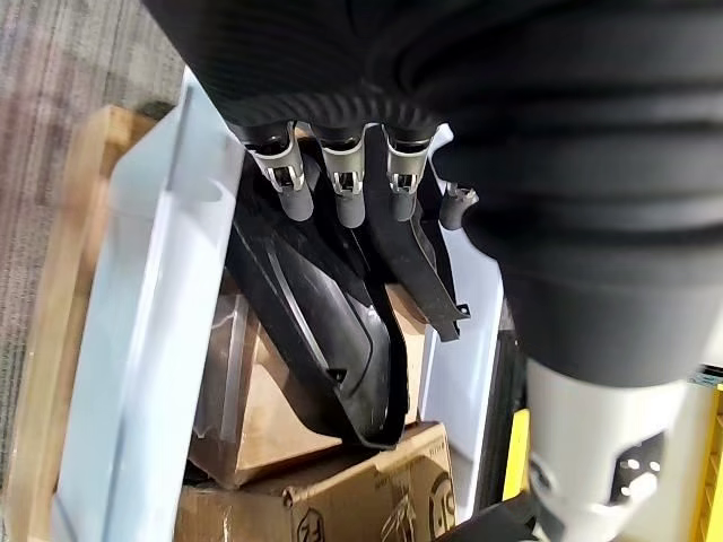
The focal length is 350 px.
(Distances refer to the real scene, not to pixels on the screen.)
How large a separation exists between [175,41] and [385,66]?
4.2 cm

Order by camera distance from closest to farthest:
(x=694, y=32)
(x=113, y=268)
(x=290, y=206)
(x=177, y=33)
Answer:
(x=694, y=32) → (x=177, y=33) → (x=290, y=206) → (x=113, y=268)

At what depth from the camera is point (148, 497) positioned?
0.164 meters

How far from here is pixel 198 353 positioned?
17.0 cm

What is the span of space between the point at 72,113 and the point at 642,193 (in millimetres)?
700

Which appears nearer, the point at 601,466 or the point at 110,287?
the point at 601,466

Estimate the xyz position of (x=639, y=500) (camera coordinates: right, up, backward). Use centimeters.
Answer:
(5.2, -4.1, -6.8)

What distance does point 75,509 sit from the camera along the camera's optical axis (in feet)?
1.105

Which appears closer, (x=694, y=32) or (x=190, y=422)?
(x=694, y=32)

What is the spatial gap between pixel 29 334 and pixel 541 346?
2.136ft

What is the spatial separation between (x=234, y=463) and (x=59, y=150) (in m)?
0.532

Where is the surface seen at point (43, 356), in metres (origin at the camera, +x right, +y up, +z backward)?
(-0.383, -0.077, -0.413)

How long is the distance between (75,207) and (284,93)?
49.3cm

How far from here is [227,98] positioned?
85 millimetres

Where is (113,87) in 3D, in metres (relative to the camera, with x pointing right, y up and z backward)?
(-0.394, 0.314, -0.542)

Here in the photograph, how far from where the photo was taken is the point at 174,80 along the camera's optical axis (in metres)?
0.605

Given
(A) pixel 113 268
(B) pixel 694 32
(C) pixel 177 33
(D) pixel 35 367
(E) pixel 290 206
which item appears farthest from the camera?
(D) pixel 35 367

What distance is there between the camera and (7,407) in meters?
0.496

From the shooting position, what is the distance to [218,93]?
83 mm

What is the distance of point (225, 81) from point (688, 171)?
8.5 cm

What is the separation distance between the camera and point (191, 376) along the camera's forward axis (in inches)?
6.67

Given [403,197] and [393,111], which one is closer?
[393,111]

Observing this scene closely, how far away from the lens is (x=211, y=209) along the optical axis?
0.551 ft
